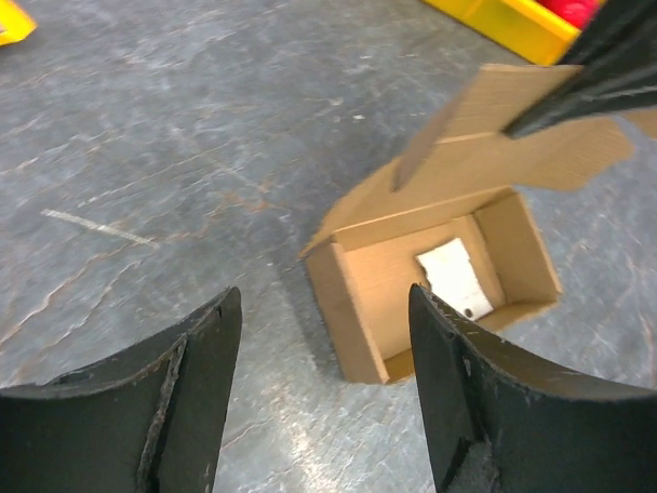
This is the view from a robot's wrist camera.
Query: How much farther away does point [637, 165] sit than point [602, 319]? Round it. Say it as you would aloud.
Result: Five inches
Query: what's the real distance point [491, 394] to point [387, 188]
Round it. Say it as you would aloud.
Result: Six inches
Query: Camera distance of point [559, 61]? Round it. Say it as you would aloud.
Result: Seven inches
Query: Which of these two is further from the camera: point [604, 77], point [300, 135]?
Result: Point [300, 135]
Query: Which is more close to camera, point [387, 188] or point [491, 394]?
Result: Point [491, 394]
